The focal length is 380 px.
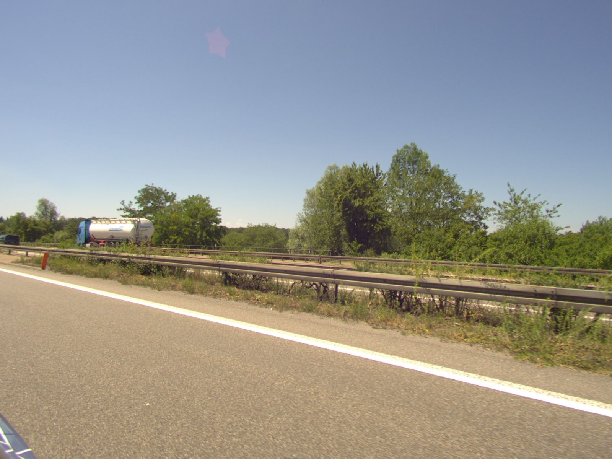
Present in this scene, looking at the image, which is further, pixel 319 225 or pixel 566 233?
pixel 319 225

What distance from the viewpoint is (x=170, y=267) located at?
43.3 ft

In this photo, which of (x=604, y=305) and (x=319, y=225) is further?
(x=319, y=225)

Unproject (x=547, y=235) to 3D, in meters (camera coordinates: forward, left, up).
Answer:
(27.08, -16.79, -0.42)

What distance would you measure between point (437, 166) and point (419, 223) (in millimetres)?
6094

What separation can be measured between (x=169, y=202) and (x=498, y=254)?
51.8 metres

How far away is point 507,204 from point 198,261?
3021cm

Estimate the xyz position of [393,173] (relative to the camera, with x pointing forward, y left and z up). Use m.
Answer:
(35.87, -8.20, 5.12)

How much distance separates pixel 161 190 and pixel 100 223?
54.9ft

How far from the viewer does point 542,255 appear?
2524 cm

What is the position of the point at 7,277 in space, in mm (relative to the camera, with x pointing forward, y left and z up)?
(12726, 10181, -1600)

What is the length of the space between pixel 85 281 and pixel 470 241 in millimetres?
26473

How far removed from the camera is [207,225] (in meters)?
53.3

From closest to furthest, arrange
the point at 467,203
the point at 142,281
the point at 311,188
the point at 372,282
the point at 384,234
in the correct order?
the point at 372,282 < the point at 142,281 < the point at 467,203 < the point at 384,234 < the point at 311,188

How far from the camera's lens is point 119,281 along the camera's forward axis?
12236mm

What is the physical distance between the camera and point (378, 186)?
3699 cm

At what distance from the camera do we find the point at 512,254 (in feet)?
84.2

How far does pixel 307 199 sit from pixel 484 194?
1912 cm

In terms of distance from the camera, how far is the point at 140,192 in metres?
59.5

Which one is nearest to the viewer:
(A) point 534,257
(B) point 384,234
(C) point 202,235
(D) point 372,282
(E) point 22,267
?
(D) point 372,282

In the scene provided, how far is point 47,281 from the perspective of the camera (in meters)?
11.8

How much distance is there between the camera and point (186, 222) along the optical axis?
4997cm

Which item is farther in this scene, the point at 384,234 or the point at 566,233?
the point at 384,234
